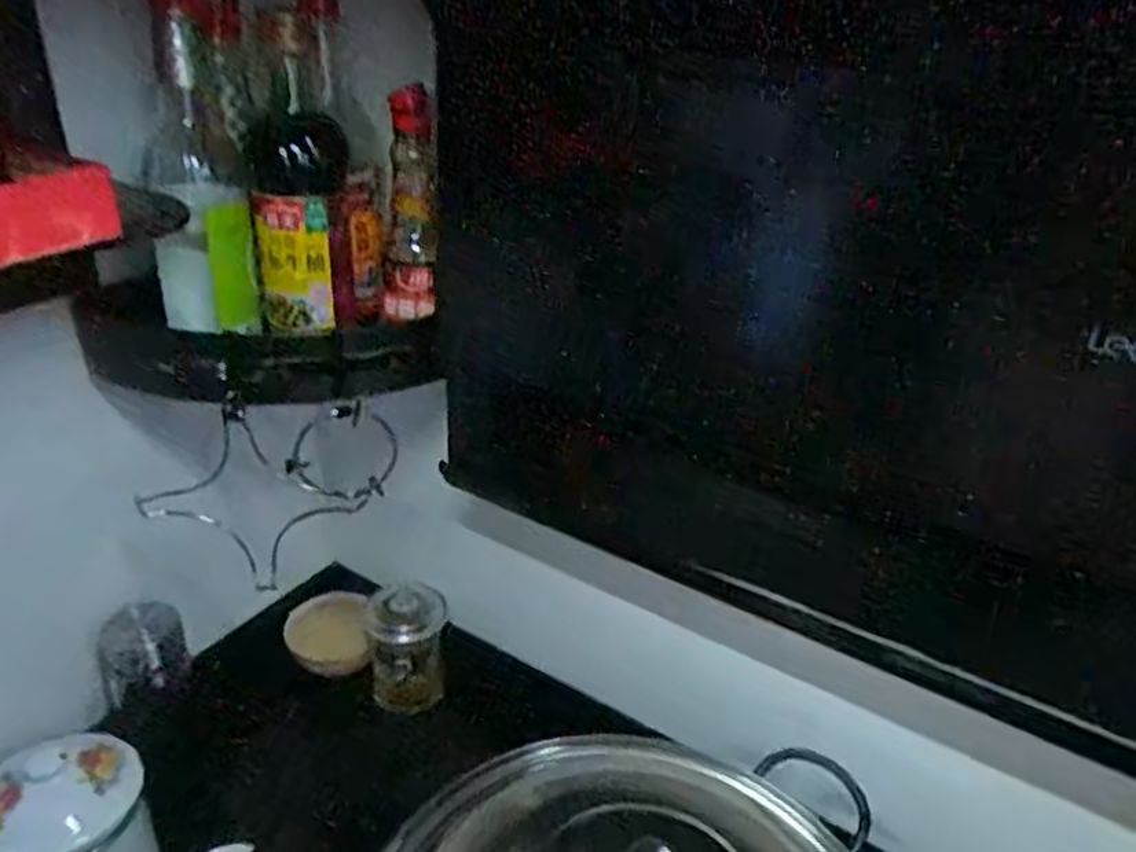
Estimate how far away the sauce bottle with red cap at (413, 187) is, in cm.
66.4
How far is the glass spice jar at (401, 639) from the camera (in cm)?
92.1
